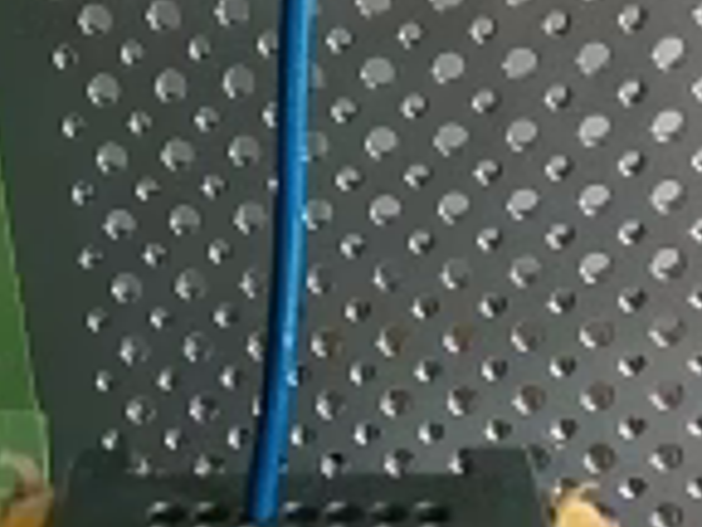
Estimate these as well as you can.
The camera sees point (99, 17) at a depth of 0.42 m.
The camera sees point (616, 475) at a depth of 0.45 m.
The camera sees point (675, 441) at a depth of 0.45 m.
The camera sees point (192, 451) at a depth of 0.46 m.
The camera sees point (265, 173) at a depth of 0.43 m.
The camera sees point (177, 119) at a depth of 0.43 m.
Point (114, 295) appears at a camera distance of 0.44 m.
